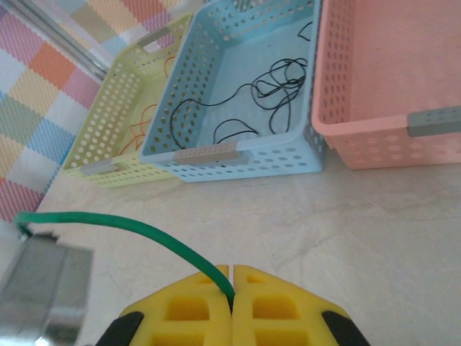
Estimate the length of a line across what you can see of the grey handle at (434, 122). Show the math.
Actual size ~ 1.6 cm
Opposite edges: (433, 110), (436, 134)
Size in the image = sqrt((436 - 433)**2 + (134 - 110)**2) = 24 px
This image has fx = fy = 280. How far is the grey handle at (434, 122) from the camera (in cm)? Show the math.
Depth = focal length * actual size / size in the image = 280 * 1.6 / 24 = 18.7 cm
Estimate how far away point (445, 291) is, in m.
0.20
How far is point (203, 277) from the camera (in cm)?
8.1
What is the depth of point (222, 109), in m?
0.43
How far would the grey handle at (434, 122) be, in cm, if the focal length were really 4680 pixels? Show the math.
Depth = focal length * actual size / size in the image = 4680 * 1.6 / 24 = 312.0 cm
